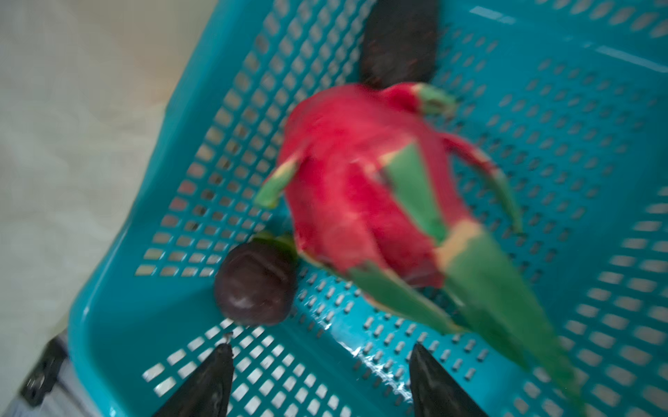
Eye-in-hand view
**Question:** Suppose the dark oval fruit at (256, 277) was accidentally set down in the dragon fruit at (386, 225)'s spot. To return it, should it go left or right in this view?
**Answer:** left

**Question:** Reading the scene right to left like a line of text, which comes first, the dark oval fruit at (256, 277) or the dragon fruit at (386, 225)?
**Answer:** the dragon fruit

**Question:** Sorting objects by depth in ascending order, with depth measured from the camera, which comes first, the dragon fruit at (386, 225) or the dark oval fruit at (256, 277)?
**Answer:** the dragon fruit

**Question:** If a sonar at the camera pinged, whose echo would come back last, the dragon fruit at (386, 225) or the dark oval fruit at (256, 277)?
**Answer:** the dark oval fruit

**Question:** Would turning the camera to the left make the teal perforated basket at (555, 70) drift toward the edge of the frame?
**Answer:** yes

